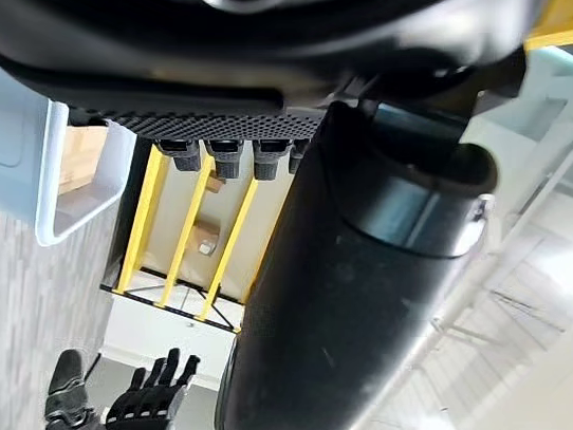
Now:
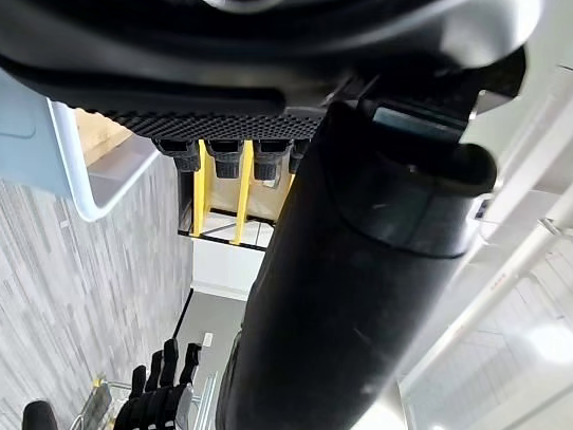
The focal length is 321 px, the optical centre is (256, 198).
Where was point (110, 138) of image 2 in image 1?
[73, 181]
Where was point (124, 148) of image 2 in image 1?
[82, 191]
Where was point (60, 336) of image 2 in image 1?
out of view
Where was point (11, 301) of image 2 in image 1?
out of view
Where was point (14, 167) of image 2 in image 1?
out of view
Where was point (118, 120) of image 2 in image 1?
on the gripper
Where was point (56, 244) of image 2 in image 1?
out of view
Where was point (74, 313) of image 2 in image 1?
out of view
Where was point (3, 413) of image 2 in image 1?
out of view
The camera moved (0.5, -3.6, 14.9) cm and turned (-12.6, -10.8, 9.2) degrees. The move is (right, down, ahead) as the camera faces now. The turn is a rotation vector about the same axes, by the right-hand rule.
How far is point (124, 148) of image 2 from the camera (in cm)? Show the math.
In image 1: (82, 191)
Lens distortion: small
Without the rotation = (82, 191) rotated by (12.6, 10.8, -9.2) degrees = (147, 144)
Shift in x = 147 - 124 = 23 px
Pixels from centre = 147 - 256 = -109 px
Depth = (focal length * move right - pixels from centre * move ahead) / shift = (321 * 0.5 - (-109) * 14.9) / 23 = (160.5 - (-1624.1)) / 23 = 1784.6 / 23 = 77.6 cm
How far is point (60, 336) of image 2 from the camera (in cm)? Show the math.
In image 1: out of view, so can't triangulate
Depth: about 131.7 cm
